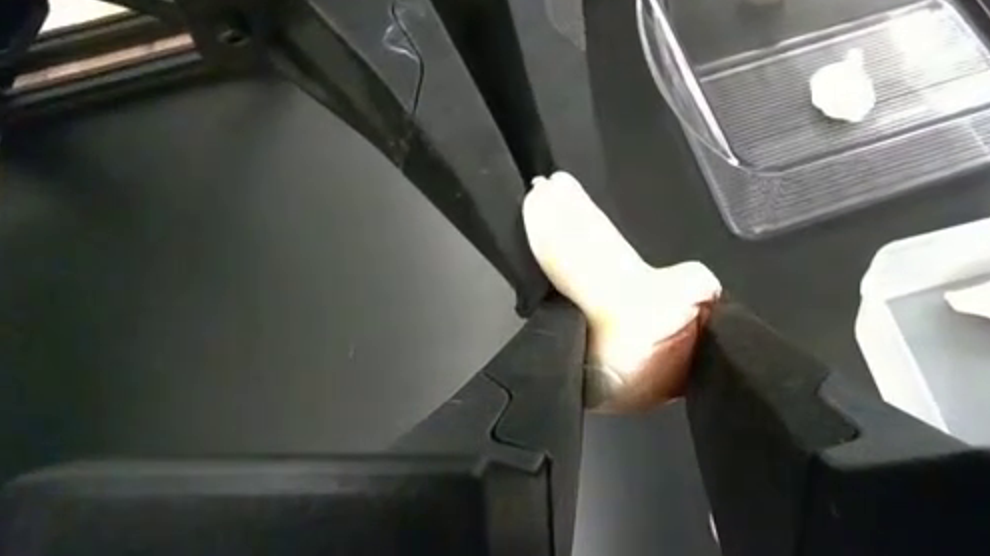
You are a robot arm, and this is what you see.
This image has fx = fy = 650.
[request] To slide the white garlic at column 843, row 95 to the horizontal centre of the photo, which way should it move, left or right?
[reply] left
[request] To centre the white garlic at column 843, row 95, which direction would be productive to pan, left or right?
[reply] right
